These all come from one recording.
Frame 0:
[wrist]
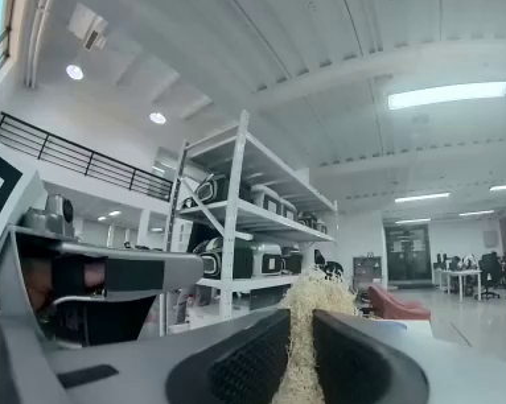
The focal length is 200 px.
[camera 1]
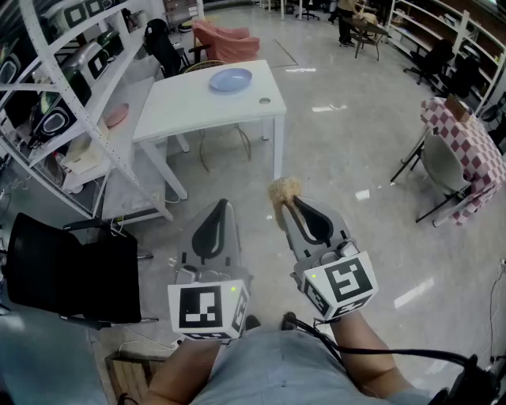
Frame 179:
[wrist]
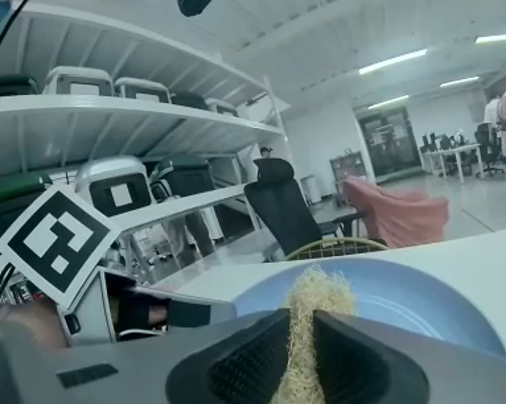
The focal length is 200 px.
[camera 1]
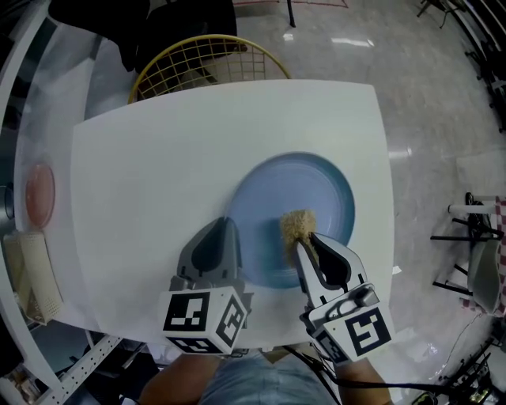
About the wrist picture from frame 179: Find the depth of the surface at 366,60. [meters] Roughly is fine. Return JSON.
{"estimate_m": 3.0}
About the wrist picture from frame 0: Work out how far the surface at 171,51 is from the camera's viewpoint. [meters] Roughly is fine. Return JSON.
{"estimate_m": 1.6}
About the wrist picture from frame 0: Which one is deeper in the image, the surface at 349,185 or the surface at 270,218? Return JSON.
{"estimate": "surface at 349,185"}
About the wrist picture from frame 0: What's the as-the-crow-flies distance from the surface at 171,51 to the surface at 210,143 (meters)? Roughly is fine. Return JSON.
{"estimate_m": 1.1}
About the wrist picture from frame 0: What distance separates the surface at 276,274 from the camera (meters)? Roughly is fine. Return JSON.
{"estimate_m": 1.5}
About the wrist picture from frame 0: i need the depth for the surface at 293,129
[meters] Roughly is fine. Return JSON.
{"estimate_m": 2.7}
